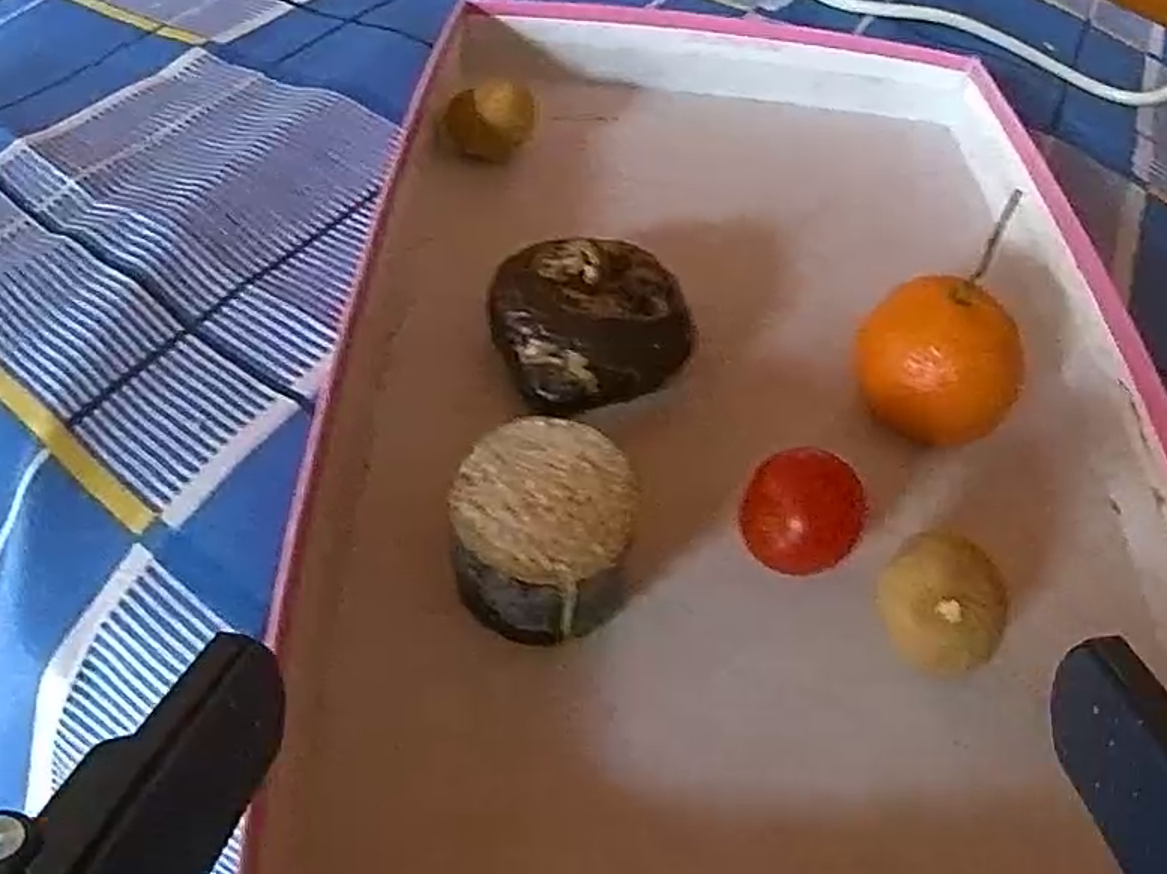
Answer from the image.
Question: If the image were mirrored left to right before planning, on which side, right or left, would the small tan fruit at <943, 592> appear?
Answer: left

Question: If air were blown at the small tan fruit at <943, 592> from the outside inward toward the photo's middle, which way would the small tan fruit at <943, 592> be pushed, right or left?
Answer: left

